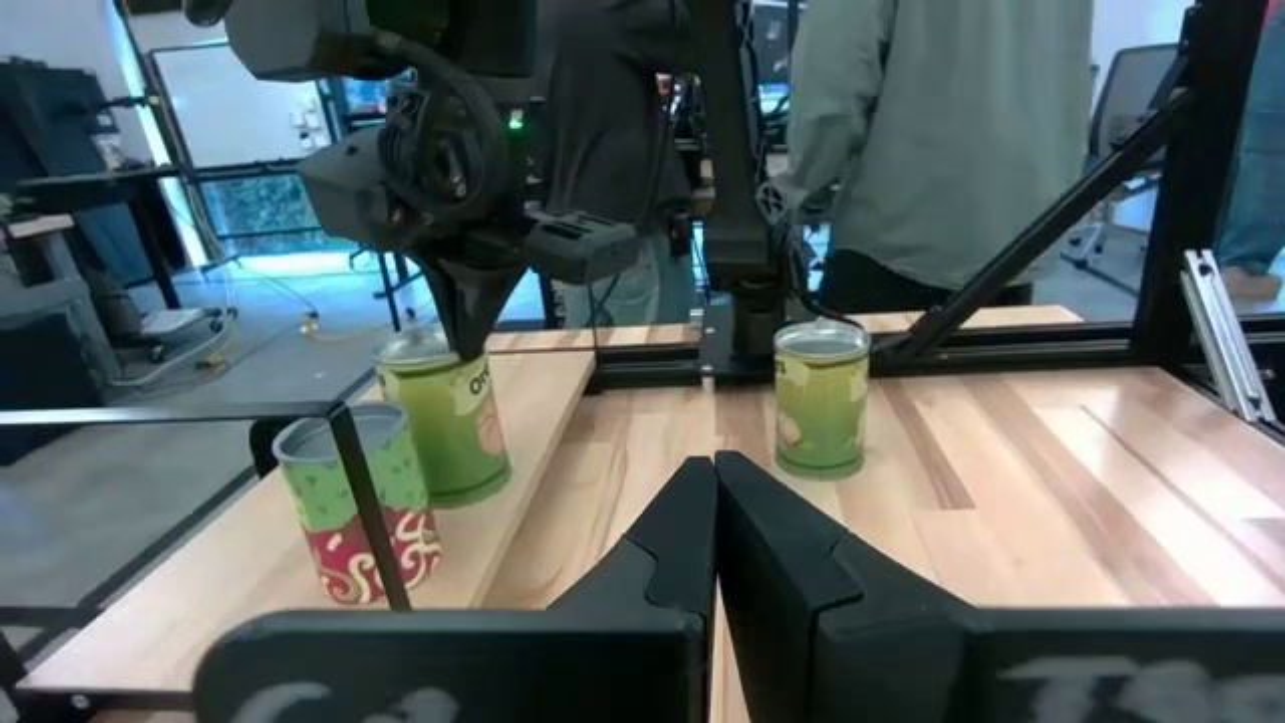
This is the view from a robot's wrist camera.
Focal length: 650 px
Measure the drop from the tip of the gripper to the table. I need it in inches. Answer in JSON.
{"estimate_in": 8.4}
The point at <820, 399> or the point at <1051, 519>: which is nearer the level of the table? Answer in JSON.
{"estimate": "point at <1051, 519>"}
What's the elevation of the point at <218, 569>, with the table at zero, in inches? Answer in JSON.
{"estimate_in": 1.9}
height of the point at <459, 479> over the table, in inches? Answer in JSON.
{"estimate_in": 2.6}
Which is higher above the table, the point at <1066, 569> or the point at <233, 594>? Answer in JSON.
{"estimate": "point at <233, 594>"}
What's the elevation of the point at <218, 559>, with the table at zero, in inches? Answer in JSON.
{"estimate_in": 2.0}
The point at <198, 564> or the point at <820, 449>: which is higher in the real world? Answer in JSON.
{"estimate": "point at <198, 564>"}
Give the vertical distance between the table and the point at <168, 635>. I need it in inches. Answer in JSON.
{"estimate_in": 1.9}
